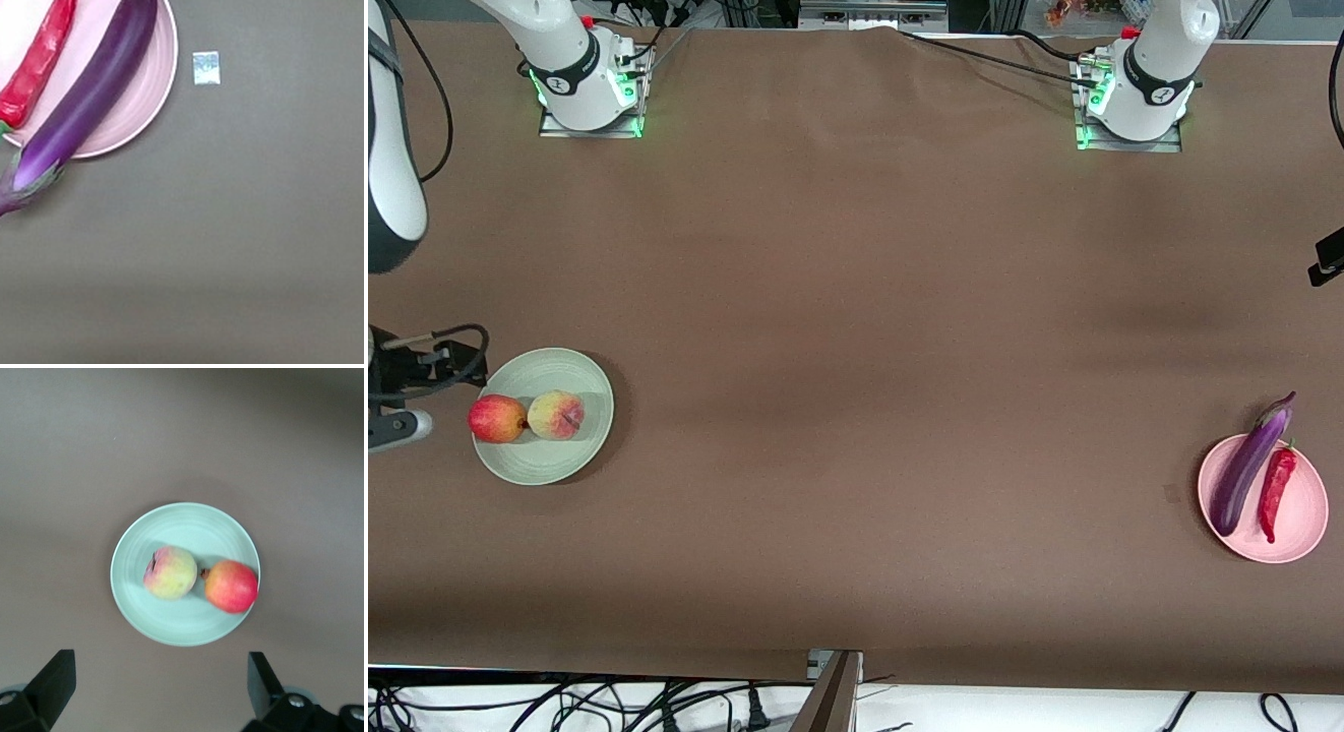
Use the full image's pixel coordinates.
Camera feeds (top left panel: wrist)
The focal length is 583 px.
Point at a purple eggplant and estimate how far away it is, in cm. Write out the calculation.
Position in the image: (84, 88)
Edges: (62, 100), (99, 125)
Size in the image = sqrt((99 - 62)^2 + (125 - 100)^2) = 45 px
True size: about 3.8 cm
Depth = focal length * true size / size in the image = 583 * 3.8 / 45 = 49.2 cm
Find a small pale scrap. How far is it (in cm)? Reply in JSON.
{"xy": [207, 66], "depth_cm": 54.7}
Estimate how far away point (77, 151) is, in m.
0.533
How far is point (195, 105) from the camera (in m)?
0.550
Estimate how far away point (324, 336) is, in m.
0.582
